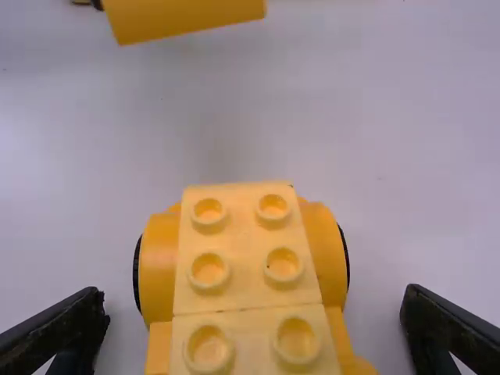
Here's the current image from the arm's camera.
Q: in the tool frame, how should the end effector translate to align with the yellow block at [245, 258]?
left 0.1 inches; up 1.1 inches
